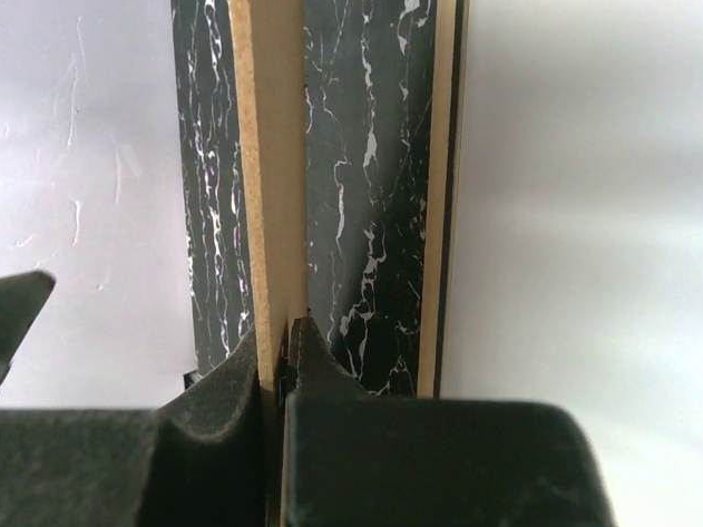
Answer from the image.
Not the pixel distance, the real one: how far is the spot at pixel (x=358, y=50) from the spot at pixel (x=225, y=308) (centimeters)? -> About 38.1 centimeters.
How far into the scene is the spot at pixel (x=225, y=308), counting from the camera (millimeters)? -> About 637 millimeters.
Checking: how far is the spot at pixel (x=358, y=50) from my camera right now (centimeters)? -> About 38.8 centimeters.
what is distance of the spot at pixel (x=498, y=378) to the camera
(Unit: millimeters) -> About 335 millimeters.
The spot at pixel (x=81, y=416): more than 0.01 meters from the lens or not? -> Yes.
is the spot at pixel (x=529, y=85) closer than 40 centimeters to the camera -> Yes.
